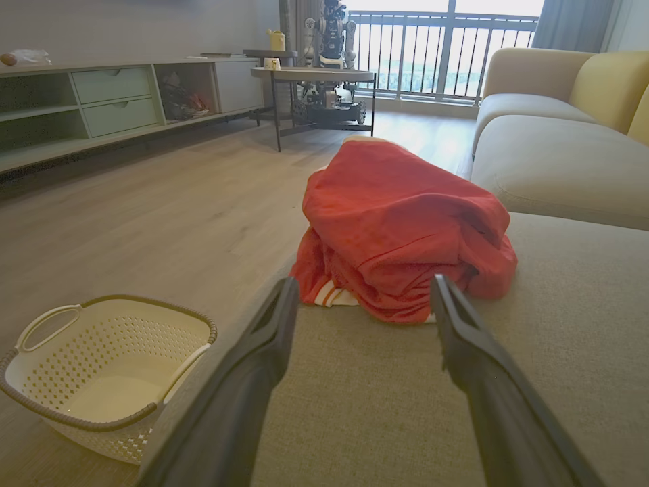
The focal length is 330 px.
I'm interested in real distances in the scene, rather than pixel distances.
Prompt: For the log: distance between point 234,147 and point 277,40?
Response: 107.9 centimetres

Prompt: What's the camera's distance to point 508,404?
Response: 6.1 centimetres

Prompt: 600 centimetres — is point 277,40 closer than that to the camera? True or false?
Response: true

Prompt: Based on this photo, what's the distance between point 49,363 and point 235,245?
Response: 59.6 centimetres

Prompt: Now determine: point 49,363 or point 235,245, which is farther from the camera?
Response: point 235,245

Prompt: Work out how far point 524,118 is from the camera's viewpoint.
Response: 129.2 centimetres

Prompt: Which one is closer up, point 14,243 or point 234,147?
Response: point 14,243

